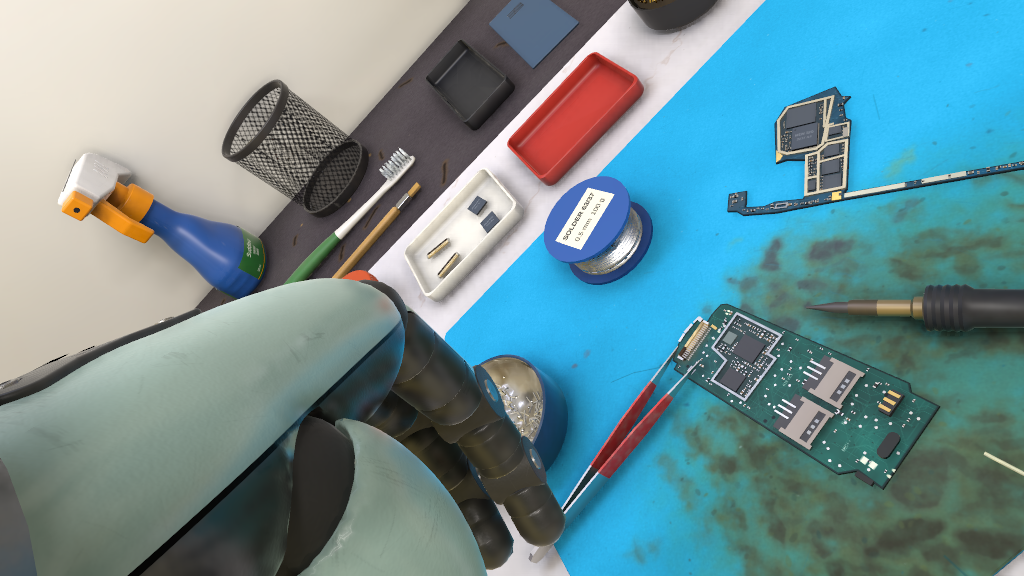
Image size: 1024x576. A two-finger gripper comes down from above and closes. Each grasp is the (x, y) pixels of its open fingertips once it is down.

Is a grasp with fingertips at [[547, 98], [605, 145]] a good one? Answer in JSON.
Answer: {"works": true}

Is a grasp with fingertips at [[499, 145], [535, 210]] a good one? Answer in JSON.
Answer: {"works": false, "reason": "slips"}

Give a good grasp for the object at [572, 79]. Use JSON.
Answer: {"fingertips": [[508, 129], [568, 116]]}

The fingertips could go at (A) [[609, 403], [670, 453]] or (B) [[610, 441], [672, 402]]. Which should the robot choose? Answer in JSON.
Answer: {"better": "A", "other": "too_narrow"}

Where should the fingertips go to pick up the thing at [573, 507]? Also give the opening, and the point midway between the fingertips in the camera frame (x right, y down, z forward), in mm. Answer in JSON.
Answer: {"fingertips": [[617, 400], [666, 444]], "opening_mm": 34, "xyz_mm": [58, 60, 299]}

